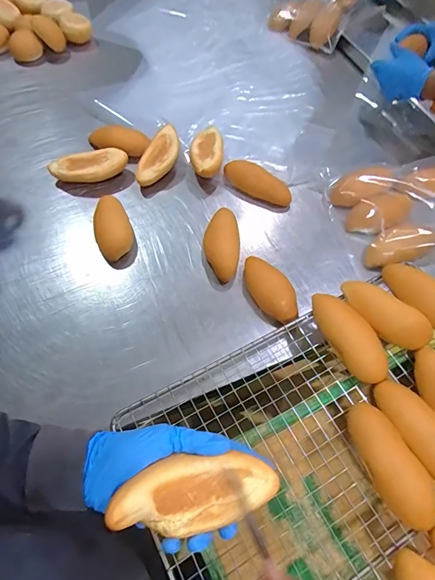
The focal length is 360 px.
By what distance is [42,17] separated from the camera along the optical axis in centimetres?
90.0

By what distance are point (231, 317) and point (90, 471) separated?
0.347 meters

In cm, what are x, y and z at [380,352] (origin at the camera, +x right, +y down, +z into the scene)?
(22.1, 8.5, 49.4)

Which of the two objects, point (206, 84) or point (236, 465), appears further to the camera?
point (206, 84)

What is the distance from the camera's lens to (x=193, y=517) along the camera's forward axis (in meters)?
0.301

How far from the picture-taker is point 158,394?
0.490 meters

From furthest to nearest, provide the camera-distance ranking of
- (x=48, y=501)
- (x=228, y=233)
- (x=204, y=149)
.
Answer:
(x=204, y=149) > (x=228, y=233) > (x=48, y=501)

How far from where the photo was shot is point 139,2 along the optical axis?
1.066m

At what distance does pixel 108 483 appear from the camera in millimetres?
314

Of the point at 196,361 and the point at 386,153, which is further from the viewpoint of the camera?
the point at 386,153

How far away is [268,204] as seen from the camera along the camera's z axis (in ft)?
2.371

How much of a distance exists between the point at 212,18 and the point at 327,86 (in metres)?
0.432

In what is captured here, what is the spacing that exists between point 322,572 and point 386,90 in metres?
0.940

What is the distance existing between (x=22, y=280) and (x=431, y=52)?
1038 mm

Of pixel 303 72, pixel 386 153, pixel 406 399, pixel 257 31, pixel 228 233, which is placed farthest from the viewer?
pixel 257 31

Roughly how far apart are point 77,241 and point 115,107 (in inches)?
14.52

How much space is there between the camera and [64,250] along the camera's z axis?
2.194 ft

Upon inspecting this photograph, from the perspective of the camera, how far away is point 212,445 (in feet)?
1.063

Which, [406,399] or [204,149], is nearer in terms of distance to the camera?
[406,399]

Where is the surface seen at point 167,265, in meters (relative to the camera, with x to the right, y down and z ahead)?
(-0.090, -0.045, 0.658)

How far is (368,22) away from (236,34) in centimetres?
36.9

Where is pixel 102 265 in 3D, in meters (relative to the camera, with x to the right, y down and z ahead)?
(-0.206, -0.043, 0.651)

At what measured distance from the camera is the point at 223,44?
98.3cm
